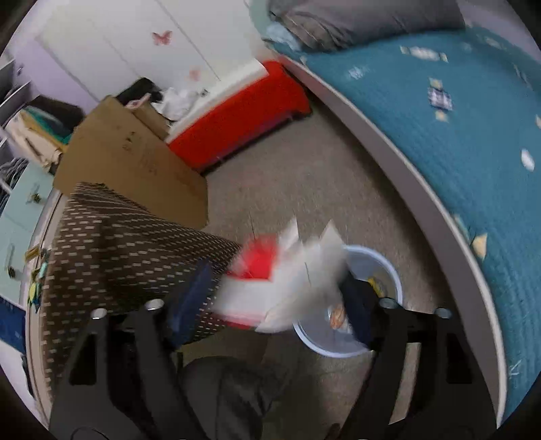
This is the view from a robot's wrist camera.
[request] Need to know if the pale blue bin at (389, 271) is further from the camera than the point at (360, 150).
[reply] No
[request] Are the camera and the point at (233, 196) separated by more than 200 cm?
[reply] No
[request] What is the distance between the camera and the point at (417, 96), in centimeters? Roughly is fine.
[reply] 33 cm
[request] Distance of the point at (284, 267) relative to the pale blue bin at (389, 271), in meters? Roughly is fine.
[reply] 0.37 m
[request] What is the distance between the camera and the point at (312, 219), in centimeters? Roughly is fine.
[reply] 82 cm
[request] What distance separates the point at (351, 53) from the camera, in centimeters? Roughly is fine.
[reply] 53 cm
